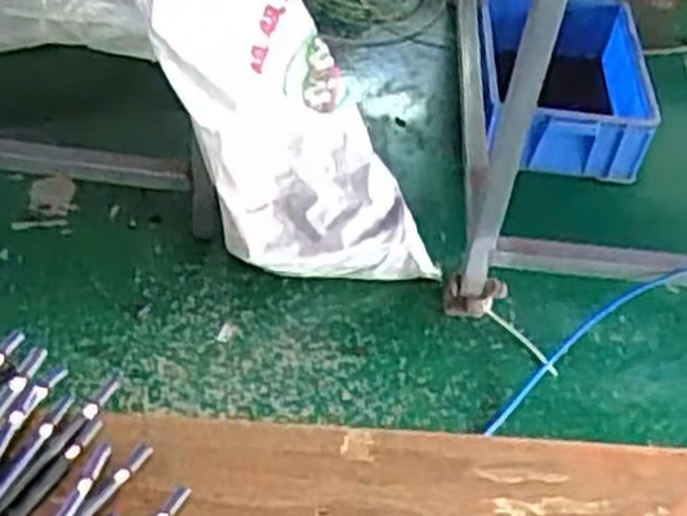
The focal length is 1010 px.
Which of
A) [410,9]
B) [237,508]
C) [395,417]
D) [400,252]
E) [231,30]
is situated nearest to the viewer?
[237,508]

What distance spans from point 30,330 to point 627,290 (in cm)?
104.8

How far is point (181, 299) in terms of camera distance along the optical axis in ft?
5.812

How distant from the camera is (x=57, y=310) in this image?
5.570 feet

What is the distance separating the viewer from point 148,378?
1.657 meters

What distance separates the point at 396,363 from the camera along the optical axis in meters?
1.758

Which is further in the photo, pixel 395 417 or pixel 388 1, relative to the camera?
pixel 388 1

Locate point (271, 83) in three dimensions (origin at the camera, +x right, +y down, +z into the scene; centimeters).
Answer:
(-11.6, -28.1, 161.9)

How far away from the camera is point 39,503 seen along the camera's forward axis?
66.2cm

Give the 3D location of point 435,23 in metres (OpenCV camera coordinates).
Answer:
(0.221, -0.565, 2.440)

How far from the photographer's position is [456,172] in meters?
2.121

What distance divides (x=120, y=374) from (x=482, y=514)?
1051mm

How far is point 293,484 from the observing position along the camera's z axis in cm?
69.8

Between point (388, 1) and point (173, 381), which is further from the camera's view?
point (388, 1)

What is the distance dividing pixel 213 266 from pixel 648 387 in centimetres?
79.5

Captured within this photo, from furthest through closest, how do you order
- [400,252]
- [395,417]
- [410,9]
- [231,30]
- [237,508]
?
[410,9]
[400,252]
[395,417]
[231,30]
[237,508]

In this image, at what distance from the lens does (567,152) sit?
2.069 m

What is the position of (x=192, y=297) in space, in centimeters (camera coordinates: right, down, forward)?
(-26.5, 6.9, 177.2)

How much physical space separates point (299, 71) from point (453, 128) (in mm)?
629

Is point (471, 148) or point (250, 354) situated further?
point (471, 148)

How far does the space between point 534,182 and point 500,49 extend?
38.7 centimetres

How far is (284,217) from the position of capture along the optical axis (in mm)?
1725

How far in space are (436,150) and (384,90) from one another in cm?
23.7
